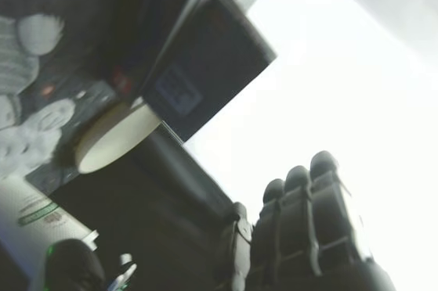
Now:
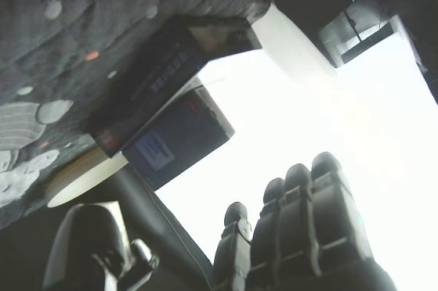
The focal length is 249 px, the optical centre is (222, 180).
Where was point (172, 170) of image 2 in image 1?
[201, 115]
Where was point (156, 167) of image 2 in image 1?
[182, 112]
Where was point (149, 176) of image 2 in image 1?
[176, 124]
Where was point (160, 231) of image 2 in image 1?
[201, 197]
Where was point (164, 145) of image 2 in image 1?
[188, 82]
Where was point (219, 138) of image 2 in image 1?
[256, 63]
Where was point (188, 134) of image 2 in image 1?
[216, 64]
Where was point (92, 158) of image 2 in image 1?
[116, 113]
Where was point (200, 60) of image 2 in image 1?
out of view
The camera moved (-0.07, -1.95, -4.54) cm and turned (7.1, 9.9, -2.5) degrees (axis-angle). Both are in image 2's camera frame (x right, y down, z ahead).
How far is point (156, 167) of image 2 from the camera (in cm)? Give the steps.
Match in image 1: (182, 112)
Lens distortion: small
Corrected for the turn = (182, 112) rotated by (-7.1, -9.9, 2.5) degrees = (140, 139)
Shift in y = 139 - 167 = -28 px
Pixels from centre = 139 - 180 = -41 px
Depth = (focal length · move down - pixels from centre · move ahead) / shift = (249 · (-1.95) - (-41) · (-4.54)) / (-28) = (-485.55 - 186.14) / (-28) = -671.69 / (-28) = 24.0 cm
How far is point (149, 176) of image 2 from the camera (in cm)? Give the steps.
Match in image 1: (176, 124)
Lens distortion: small
Corrected for the turn = (176, 124) rotated by (-7.1, -9.9, 2.5) degrees = (133, 151)
Shift in y = 151 - 176 = -25 px
Pixels from centre = 151 - 180 = -29 px
Depth = (focal length · move down - pixels from centre · move ahead) / shift = (249 · (-1.95) - (-29) · (-4.54)) / (-25) = (-485.55 - 131.66) / (-25) = -617.21 / (-25) = 24.7 cm
